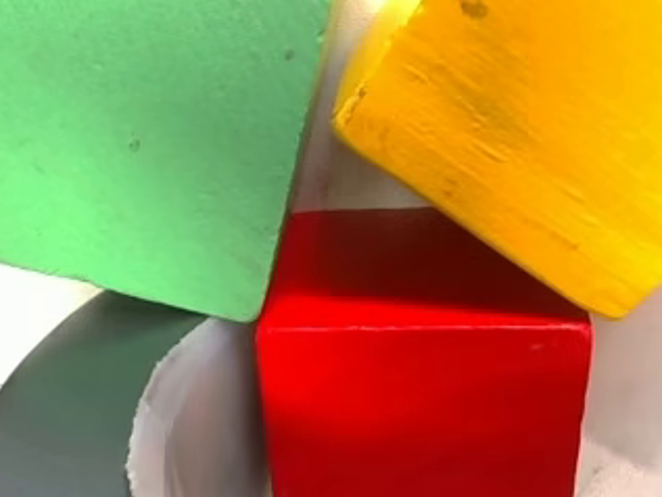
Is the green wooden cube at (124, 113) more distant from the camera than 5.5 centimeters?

yes

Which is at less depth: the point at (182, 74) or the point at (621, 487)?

the point at (182, 74)

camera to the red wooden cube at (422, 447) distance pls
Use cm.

10.4 centimeters

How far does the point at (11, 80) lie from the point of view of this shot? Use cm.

8.8 centimeters

